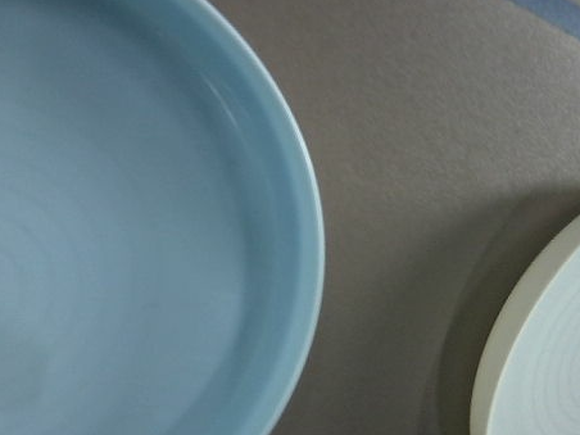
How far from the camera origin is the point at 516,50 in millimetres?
214

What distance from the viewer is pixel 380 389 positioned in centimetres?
22.4

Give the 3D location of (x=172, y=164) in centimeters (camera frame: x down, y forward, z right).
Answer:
(-1.5, 17.7, -3.4)

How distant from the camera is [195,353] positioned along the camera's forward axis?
0.623ft

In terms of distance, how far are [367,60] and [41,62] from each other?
0.096 meters

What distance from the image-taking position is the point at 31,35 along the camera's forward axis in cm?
15.9

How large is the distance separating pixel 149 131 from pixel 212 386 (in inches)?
3.25

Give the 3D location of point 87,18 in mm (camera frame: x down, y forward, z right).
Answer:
(-53, 162, -53)

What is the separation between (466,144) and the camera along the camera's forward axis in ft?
0.706

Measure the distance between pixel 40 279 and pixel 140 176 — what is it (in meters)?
0.040

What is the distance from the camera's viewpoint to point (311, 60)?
187 mm

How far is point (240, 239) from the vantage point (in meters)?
0.187

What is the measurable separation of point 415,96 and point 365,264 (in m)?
0.060

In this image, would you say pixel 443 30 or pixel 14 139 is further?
pixel 443 30

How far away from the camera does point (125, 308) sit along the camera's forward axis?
0.180m

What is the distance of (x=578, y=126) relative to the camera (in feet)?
0.758

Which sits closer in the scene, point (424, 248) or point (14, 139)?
point (14, 139)

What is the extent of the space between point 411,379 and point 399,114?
0.100 meters

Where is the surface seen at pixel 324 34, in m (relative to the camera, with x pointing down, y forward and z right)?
(-0.056, 0.186, 0.010)

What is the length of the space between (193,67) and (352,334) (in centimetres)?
10.7
